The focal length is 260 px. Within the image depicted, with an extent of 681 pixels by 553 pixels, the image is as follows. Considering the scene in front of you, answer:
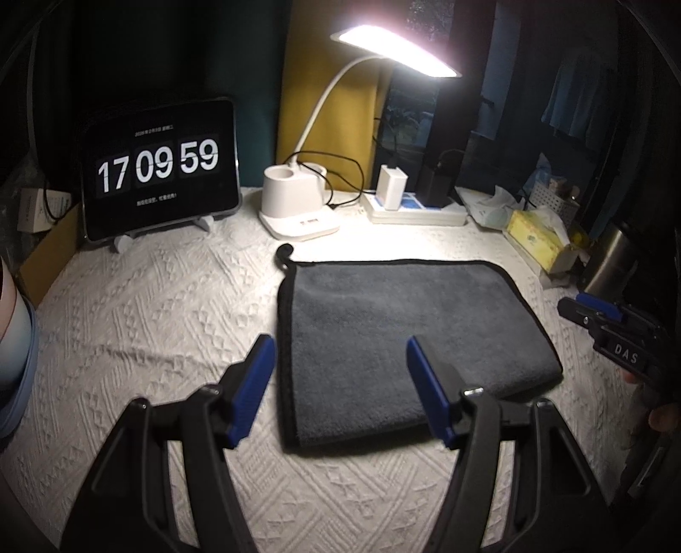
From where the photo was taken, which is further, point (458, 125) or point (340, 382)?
point (458, 125)

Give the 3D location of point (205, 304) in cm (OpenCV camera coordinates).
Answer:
(-13.0, 3.0, 23.1)

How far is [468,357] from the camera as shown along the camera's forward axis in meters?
0.208

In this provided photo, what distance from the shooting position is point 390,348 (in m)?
0.214

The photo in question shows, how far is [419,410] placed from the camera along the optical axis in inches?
6.35

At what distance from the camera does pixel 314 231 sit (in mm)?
339

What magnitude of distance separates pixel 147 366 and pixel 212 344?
65 mm

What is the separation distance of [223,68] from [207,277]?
30.0 cm

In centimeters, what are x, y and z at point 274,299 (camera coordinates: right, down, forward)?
(-6.3, 2.5, 25.1)

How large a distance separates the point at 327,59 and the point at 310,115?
0.088m

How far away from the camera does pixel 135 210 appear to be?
27.1 cm

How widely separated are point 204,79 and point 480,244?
0.517 m

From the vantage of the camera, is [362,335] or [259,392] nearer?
[259,392]

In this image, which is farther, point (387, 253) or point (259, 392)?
point (387, 253)

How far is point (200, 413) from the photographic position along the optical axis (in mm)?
61

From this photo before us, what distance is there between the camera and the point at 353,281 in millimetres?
275

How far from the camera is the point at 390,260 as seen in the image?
313 mm

